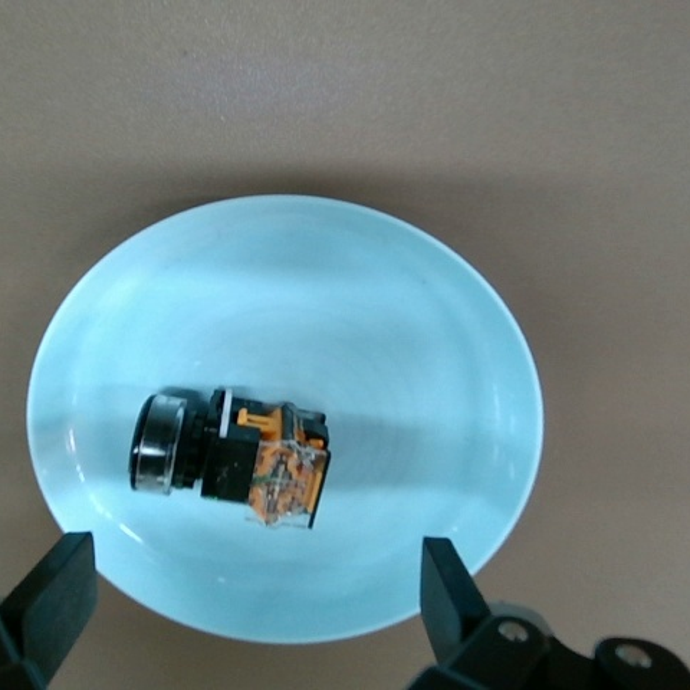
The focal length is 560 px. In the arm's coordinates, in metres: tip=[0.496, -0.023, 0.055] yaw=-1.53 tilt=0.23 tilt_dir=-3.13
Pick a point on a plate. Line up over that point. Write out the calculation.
Plate: pixel (314, 302)
Spot straight below the gripper: (267, 492)
Gap right in the image ≈ 0.016 m
Gap up in the image ≈ 0.059 m
Image right, in the arm's axes = (cos(yaw), sin(yaw)) = (cos(-1.53), sin(-1.53)) = (0.041, -0.999)
Image up, in the arm's axes = (-sin(yaw), cos(yaw)) = (0.999, 0.041)
Move = gap right × image right + gap up × image up = 0.016 × (0.041, -0.999) + 0.059 × (0.999, 0.041) = (0.060, -0.014) m
New position = tip + move = (0.496, -0.023) + (0.060, -0.014) = (0.556, -0.037) m
Distance to move = √(0.060² + (-0.014)²) = 0.062 m
Already lined up (within 0.02 m)? 0.062 ≥ 0.02, so no
